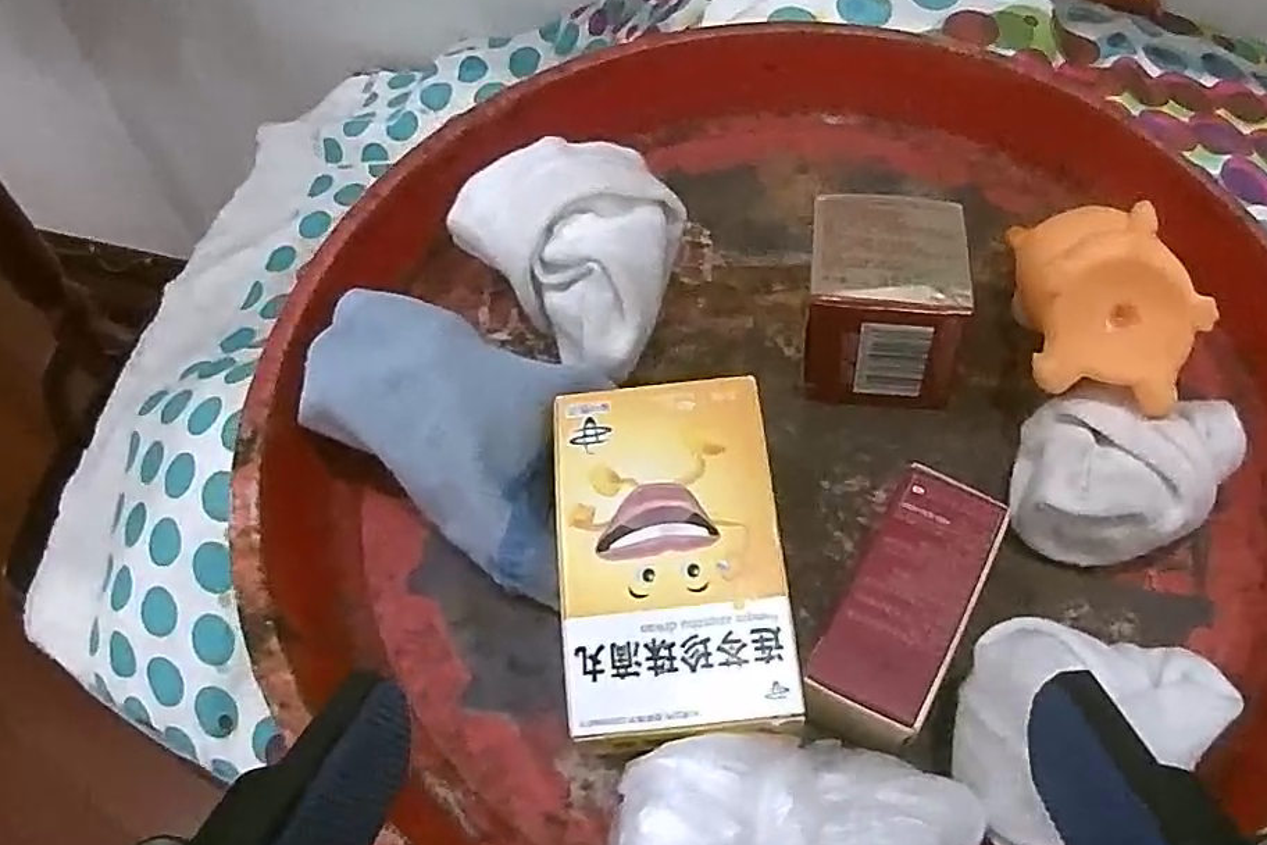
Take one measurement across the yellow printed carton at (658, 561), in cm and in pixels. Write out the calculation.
Actual size ≈ 5.0 cm
Edges: (561, 570), (781, 551)
Apparent size = √((781 - 561)² + (570 - 551)²) = 221 px
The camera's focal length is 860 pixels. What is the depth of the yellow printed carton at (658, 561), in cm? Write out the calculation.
Depth = focal length × actual size / apparent size = 860 × 5.0 / 221 = 19.5 cm
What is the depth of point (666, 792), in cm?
16.0
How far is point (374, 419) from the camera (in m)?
0.208
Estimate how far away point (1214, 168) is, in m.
0.315
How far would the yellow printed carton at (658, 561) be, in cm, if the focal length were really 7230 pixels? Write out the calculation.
Depth = focal length × actual size / apparent size = 7230 × 5.0 / 221 = 163.6 cm
